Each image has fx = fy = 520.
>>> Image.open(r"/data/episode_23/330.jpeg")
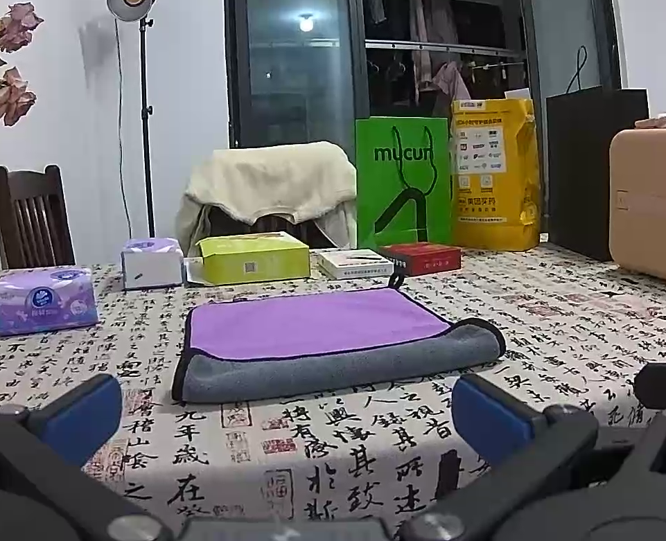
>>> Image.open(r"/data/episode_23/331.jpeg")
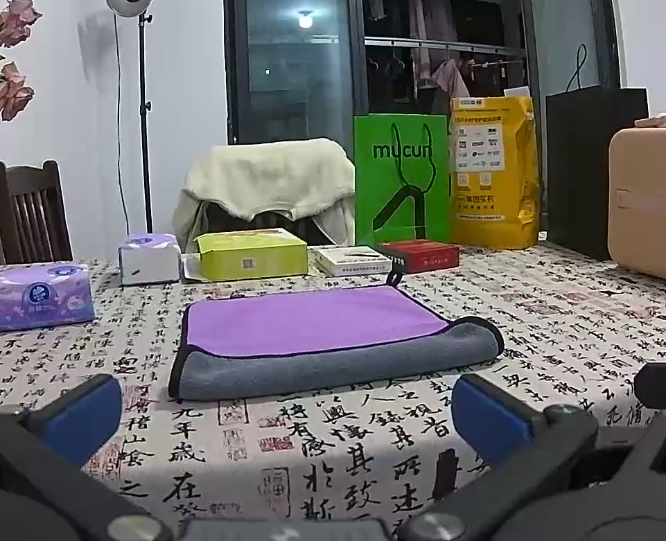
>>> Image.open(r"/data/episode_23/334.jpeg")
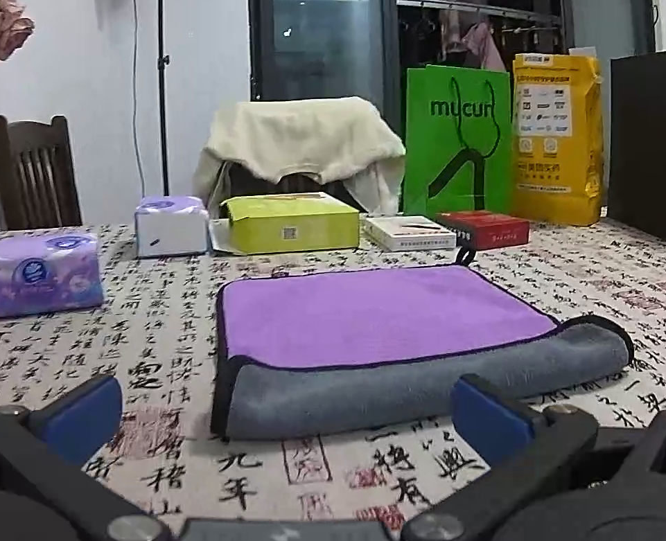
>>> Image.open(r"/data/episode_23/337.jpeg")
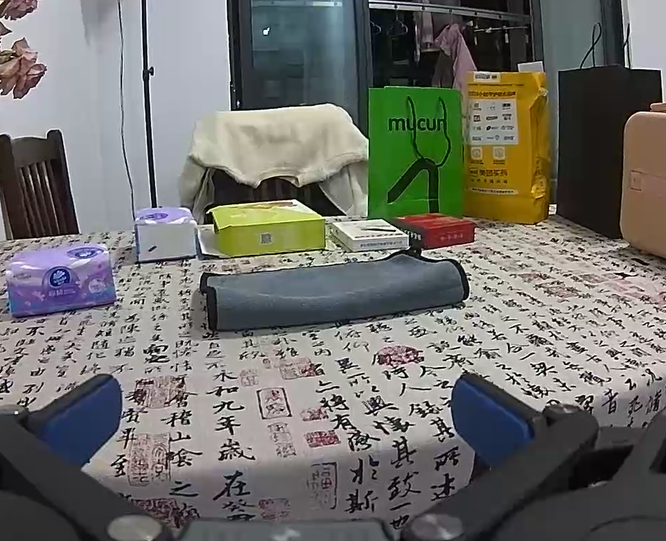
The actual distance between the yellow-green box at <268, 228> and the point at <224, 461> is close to 0.53 m.
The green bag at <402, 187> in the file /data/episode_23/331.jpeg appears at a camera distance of 0.98 m.
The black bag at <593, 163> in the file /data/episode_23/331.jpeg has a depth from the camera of 0.89 m.
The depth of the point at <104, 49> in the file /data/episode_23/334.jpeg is 1.76 m.
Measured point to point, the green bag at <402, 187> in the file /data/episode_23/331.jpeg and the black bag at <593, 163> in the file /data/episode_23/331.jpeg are 0.38 m apart.
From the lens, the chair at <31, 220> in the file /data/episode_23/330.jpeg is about 1.21 m away.
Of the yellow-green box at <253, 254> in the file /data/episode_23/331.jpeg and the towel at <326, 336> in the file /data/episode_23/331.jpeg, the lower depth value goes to the towel.
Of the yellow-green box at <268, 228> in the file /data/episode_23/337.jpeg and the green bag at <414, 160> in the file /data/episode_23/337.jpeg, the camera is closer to the yellow-green box.
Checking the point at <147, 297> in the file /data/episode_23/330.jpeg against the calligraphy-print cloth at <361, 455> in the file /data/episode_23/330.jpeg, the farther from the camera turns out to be the point at <147, 297> in the file /data/episode_23/330.jpeg.
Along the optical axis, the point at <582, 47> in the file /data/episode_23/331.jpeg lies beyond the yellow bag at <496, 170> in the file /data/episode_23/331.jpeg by 1.69 m.
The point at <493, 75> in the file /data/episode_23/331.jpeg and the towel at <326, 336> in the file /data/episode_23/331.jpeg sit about 3.39 m from each other.
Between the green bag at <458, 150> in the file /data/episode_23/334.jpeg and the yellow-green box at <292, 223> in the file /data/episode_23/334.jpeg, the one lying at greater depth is the green bag.
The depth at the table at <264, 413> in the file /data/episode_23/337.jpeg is 0.38 m.
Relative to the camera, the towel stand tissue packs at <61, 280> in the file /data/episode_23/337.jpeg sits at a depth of 0.55 m.
